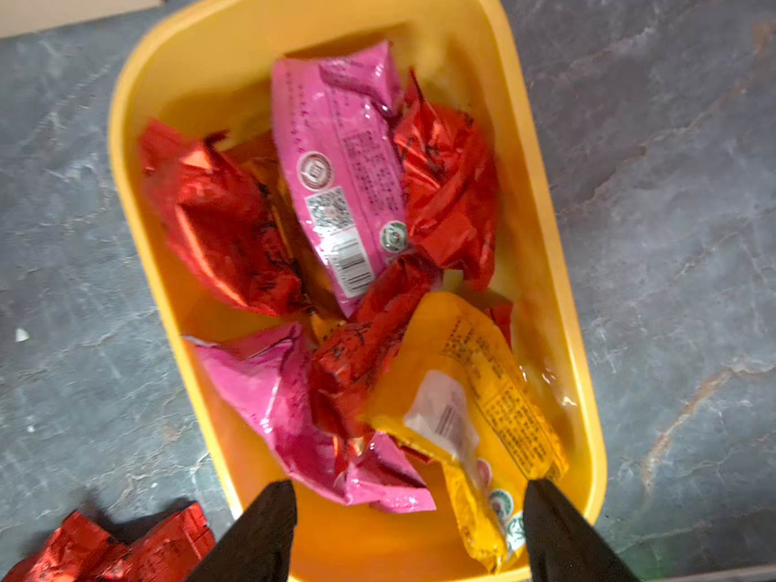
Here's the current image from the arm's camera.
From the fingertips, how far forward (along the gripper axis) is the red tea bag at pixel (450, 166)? 0.102 m in the pointing direction.
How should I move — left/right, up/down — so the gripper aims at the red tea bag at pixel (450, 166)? 0.018 m to the right and 0.061 m up.
